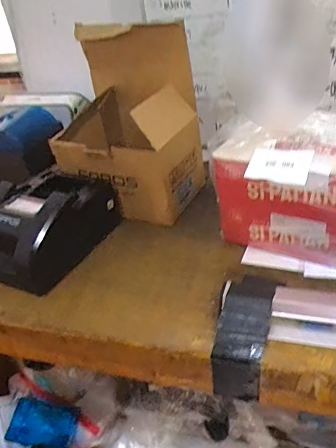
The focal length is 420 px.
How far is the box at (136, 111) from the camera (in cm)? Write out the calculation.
Opposite edges: (127, 24), (127, 218)
Actual size ~ 25.9 cm
Size in pixels = 218 - 24 = 194 px
Distance from the camera = focal length * actual size / size in pixels = 420 * 25.9 / 194 = 56.1 cm
